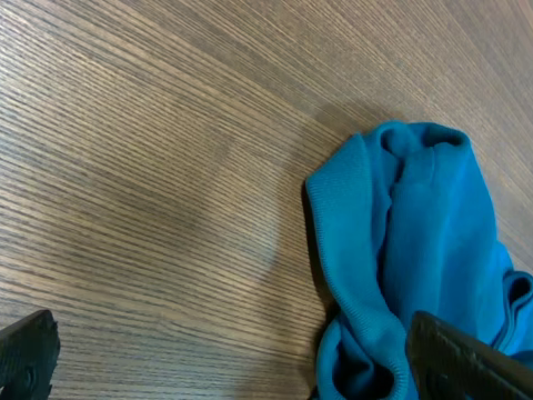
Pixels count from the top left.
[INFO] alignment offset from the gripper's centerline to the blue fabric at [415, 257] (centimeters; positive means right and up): (+10.3, -4.6)
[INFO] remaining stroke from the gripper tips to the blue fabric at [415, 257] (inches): 3.9
